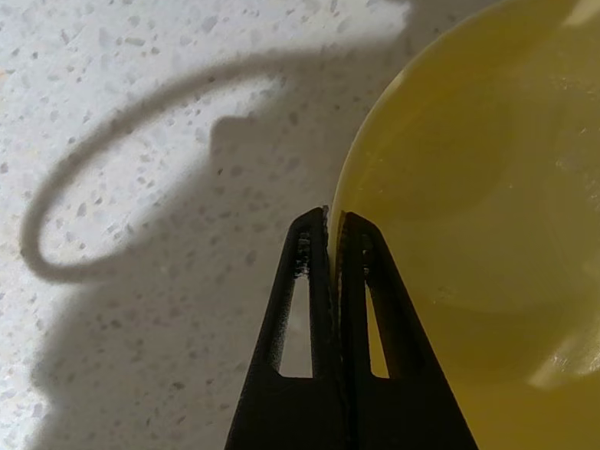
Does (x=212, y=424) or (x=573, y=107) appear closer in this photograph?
(x=573, y=107)

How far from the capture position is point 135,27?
14.6 cm

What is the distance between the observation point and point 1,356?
0.17 metres

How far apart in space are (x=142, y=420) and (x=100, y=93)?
113mm

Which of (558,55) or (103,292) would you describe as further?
(103,292)

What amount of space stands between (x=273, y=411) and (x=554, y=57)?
11.2 centimetres

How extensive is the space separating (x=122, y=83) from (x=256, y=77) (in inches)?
1.60

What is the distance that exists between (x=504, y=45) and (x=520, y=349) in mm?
94

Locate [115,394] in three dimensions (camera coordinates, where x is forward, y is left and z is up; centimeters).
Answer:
(17.1, 6.7, -6.1)

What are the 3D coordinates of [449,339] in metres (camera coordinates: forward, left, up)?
(0.160, -0.048, -0.037)

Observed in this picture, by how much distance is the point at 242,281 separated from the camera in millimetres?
163

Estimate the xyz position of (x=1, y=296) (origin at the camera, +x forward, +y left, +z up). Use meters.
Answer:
(0.164, 0.103, -0.025)

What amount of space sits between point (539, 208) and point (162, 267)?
119 mm

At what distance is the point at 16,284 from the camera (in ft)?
0.54

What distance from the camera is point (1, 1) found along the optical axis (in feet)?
0.47

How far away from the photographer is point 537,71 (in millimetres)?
135

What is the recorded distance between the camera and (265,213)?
15.8 centimetres

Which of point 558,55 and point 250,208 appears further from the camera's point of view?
point 250,208

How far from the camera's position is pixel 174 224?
0.16 metres

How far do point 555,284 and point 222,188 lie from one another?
4.27 inches

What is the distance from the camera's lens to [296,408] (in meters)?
0.08
